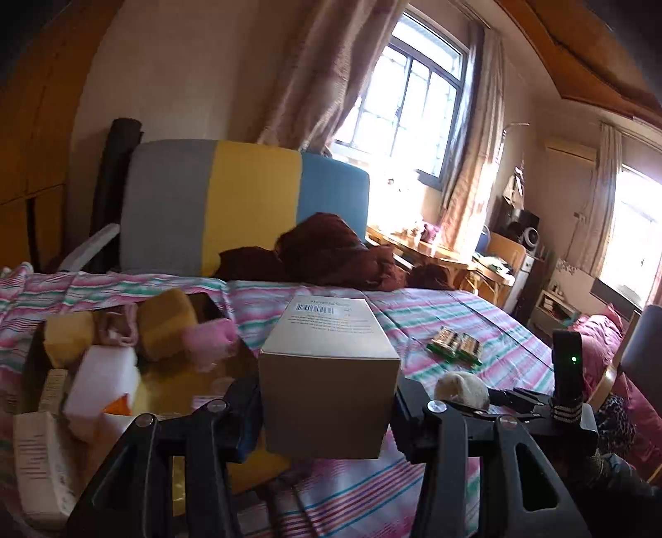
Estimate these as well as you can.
At which pixel can you see a pink roll, and how far away, in centimeters?
Answer:
column 208, row 337, 24 cm
ok so the spot at column 166, row 278 and the spot at column 433, row 153, which one is further away from the camera in this shot
Answer in a sentence.
Answer:
In this photo, of the spot at column 166, row 278 and the spot at column 433, row 153, the more distant one is the spot at column 433, row 153.
What distance separates the beige carton at pixel column 328, row 372 from the camera? A rough figure will do. Answer in a sentence.
Answer:
The beige carton at pixel column 328, row 372 sits 8 cm from the camera.
Say whether the spot at column 300, row 176 sits closer to the lens than the spot at column 358, row 277 does.
Answer:
no
